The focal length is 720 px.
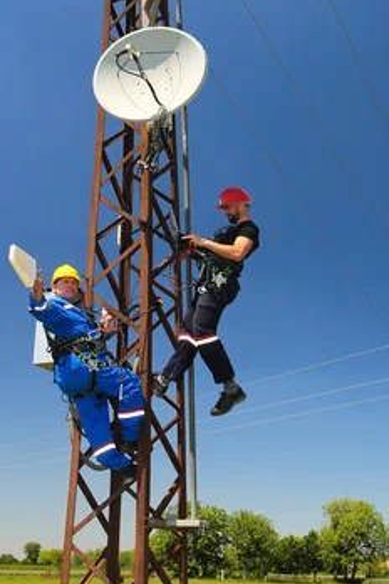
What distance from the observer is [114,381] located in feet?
22.7

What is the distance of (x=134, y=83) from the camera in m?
7.38

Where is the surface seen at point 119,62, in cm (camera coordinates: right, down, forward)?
(-78, -240, 739)

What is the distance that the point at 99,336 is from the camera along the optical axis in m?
7.07

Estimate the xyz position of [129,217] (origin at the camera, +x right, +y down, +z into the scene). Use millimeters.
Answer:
(-695, -810, 7721)

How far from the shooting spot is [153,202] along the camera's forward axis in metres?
7.79

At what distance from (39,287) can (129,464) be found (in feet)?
6.36

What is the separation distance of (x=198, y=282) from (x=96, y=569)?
117 inches

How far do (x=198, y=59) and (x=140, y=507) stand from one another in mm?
4334

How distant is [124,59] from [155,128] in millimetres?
787

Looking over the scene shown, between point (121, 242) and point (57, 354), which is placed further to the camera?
point (121, 242)

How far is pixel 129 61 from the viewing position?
7364mm

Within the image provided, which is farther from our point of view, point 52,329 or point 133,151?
point 133,151

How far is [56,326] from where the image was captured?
266 inches

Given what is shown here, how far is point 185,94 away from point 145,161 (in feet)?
2.91

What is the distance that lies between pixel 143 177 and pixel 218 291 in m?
1.51

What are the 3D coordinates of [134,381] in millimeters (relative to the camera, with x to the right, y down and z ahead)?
(-576, 862, 7053)

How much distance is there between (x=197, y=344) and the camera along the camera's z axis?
729cm

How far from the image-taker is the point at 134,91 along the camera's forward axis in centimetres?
738

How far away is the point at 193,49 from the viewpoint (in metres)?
6.98
